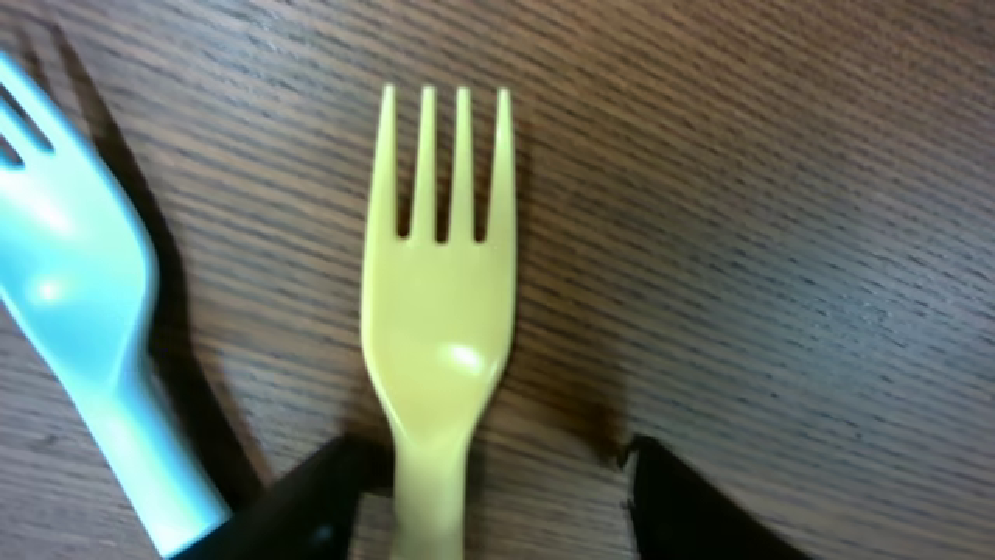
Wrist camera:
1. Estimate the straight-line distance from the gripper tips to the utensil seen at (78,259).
Looks like 7.7 cm.
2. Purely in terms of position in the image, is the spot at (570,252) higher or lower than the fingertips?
The spot at (570,252) is higher in the image.
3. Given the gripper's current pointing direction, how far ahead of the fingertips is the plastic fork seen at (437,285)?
About 0.5 cm.
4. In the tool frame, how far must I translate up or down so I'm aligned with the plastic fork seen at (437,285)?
Move 3.4 cm up.
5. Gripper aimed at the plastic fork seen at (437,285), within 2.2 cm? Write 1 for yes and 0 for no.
0
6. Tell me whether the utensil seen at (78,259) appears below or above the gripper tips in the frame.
The utensil seen at (78,259) appears above the gripper tips in the frame.
